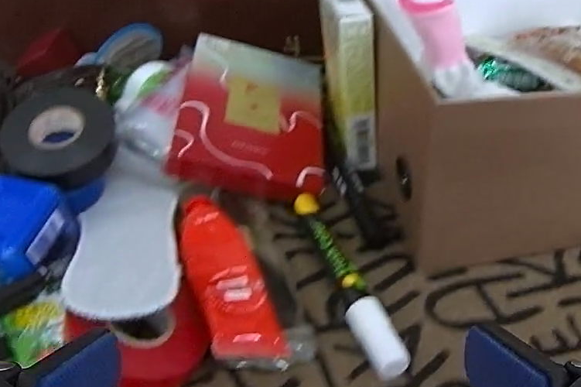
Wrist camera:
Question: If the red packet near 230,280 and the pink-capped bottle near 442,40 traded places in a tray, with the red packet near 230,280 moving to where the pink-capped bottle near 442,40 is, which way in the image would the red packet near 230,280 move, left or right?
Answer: right

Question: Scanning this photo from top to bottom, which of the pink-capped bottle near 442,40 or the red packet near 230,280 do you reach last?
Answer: the red packet

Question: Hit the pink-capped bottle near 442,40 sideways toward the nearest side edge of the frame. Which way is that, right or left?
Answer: right

